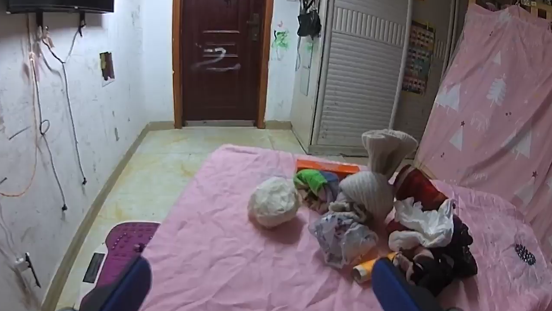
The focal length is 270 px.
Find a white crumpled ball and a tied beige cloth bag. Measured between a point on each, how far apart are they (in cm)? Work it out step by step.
White crumpled ball: at (272, 202), depth ~ 27.0 cm
Tied beige cloth bag: at (377, 174), depth ~ 26.3 cm
Gap across the image ~ 11.6 cm
Depth gap = 27.0 - 26.3 = 0.7 cm
Distance = sqrt(gap across the image**2 + depth gap**2) = sqrt(11.6**2 + 0.7**2) = 11.6 cm
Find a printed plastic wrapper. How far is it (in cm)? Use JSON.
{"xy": [340, 237], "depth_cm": 23.4}
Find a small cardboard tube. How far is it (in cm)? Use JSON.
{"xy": [362, 272], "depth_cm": 21.5}
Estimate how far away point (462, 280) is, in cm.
21.4
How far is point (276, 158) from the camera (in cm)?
40.4
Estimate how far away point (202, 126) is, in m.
2.59
